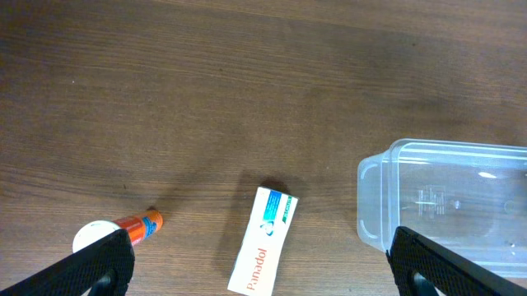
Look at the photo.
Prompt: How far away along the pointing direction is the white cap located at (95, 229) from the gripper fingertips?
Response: 7 cm.

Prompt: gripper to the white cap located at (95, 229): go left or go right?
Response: Left.

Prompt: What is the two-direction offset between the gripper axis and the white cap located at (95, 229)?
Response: 12 cm left, 6 cm down.

